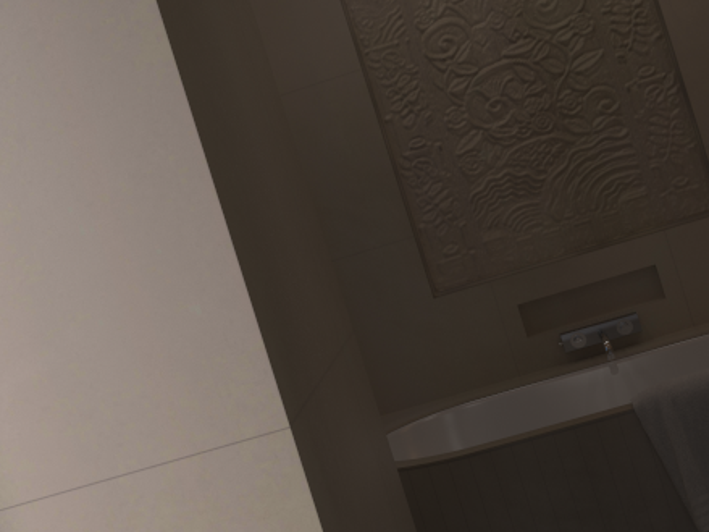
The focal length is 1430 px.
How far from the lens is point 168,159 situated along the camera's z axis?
63.3 inches

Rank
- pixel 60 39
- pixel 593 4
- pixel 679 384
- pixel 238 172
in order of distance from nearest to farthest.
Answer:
pixel 60 39
pixel 238 172
pixel 679 384
pixel 593 4

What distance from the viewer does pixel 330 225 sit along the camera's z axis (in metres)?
5.29

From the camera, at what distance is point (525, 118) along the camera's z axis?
5.23 metres

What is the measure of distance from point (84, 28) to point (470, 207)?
3.74 metres

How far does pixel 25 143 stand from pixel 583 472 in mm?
2902

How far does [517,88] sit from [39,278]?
3.77 meters

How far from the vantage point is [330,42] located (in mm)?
5233

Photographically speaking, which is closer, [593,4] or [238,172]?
[238,172]

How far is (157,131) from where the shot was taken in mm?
1605

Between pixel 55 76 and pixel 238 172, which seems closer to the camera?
pixel 55 76

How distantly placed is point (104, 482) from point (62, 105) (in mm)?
436

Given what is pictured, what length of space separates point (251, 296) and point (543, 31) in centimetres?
376

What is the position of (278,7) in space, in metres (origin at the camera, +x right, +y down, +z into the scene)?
(-0.28, -0.95, 5.24)

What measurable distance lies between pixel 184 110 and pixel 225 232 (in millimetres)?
144

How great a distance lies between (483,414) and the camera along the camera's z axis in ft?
16.8

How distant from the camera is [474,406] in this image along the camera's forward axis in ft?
16.9

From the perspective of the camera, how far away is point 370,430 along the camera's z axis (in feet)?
7.40

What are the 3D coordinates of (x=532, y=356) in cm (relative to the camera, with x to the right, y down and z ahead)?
(64, 33, 527)

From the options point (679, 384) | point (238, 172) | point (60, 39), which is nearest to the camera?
point (60, 39)

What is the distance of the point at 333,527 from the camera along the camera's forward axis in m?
1.70

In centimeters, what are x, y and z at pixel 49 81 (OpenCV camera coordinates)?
(-35, -21, 161)

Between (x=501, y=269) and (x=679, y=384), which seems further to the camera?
(x=501, y=269)
